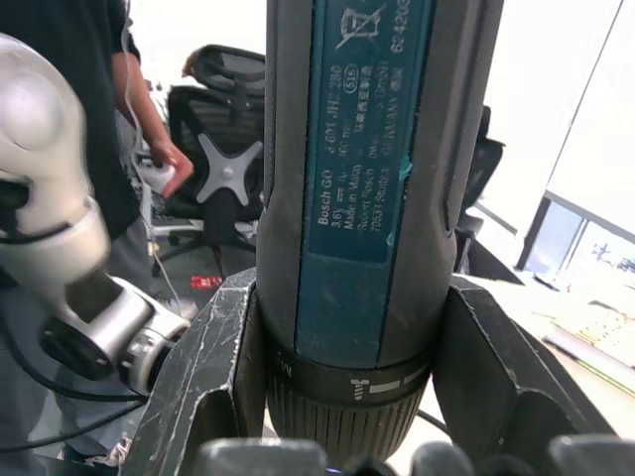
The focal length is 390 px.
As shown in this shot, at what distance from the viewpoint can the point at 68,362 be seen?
0.907 feet

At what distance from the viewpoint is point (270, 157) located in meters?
0.064

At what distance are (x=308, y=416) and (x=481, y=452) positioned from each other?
0.033m

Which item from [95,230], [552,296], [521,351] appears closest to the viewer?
[521,351]

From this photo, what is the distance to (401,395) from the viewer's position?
0.254 feet

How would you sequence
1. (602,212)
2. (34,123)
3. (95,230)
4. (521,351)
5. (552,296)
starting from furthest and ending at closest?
(602,212)
(552,296)
(95,230)
(34,123)
(521,351)

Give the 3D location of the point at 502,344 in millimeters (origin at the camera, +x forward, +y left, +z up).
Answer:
(62, -29, -17)

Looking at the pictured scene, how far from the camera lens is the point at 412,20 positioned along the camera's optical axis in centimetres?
5.4

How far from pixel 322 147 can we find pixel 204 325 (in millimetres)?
36

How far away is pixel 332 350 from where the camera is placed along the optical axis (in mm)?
70

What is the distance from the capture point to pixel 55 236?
24.0cm

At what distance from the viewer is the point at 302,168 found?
0.061 m

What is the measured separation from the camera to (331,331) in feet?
0.224

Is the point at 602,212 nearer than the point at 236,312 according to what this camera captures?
No

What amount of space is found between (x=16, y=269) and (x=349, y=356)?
261 millimetres

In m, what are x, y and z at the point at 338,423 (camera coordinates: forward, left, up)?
(0.079, -0.004, -0.038)

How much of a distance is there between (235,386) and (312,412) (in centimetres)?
2.6

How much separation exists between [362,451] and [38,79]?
230 millimetres

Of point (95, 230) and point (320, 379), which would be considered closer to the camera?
point (320, 379)

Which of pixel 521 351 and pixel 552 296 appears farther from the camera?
pixel 552 296

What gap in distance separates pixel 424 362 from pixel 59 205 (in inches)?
9.51

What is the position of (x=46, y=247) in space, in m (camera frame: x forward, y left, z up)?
(0.239, 0.168, -0.007)

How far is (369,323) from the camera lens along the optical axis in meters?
0.067
